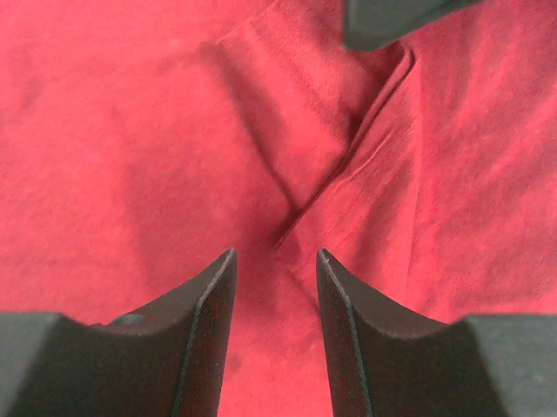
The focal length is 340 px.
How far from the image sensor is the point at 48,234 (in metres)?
0.171

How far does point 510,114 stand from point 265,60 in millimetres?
130

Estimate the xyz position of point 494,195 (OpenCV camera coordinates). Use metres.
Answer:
(0.115, -0.009, 0.181)

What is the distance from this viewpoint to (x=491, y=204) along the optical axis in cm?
18.2

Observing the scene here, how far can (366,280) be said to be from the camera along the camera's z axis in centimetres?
17.4

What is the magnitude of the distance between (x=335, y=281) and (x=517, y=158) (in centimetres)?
13.9

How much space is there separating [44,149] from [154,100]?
2.34 inches

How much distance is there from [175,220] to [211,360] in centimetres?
9.3

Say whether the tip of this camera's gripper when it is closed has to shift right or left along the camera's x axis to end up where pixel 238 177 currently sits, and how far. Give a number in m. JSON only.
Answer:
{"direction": "left", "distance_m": 0.019}

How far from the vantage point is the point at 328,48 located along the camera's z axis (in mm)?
167

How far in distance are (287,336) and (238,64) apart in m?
0.143

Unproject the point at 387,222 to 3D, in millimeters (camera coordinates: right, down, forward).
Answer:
(54, 5, 170)

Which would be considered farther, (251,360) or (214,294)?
(251,360)

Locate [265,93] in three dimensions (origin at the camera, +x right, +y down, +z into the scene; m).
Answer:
(-0.007, -0.059, 0.168)

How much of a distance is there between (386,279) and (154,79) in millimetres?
152

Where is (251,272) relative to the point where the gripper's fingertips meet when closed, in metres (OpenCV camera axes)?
(-0.013, 0.012, 0.030)

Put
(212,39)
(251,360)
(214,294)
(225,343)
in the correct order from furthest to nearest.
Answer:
(251,360) → (212,39) → (225,343) → (214,294)

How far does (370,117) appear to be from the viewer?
16.5 cm

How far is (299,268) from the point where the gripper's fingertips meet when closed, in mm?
32

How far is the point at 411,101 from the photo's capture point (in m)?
0.166

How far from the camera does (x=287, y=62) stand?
16.7cm

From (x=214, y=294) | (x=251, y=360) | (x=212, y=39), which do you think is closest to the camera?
(x=214, y=294)

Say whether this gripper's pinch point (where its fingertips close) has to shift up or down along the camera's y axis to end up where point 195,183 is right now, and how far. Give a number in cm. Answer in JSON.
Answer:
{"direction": "up", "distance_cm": 3.4}

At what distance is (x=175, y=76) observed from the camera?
0.164m

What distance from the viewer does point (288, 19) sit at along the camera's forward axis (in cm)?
16.5

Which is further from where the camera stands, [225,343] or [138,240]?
[138,240]

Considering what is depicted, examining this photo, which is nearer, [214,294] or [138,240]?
[214,294]
